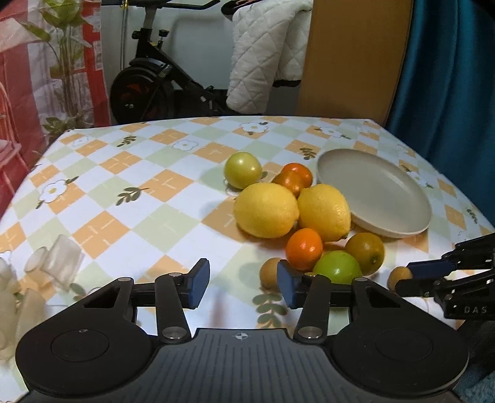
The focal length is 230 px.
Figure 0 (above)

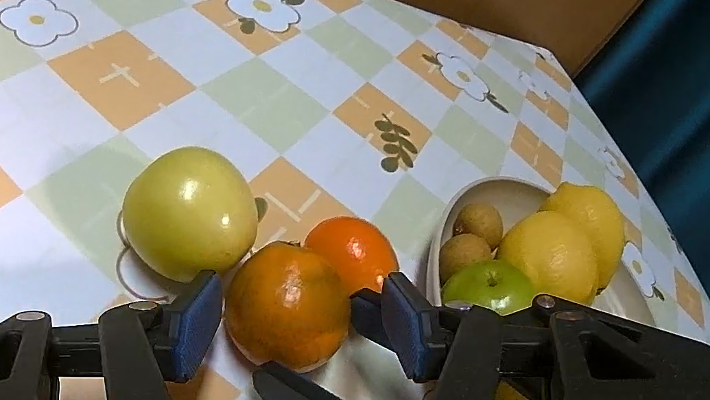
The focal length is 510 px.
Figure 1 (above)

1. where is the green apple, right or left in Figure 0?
Right.
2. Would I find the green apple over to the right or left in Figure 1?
Left.
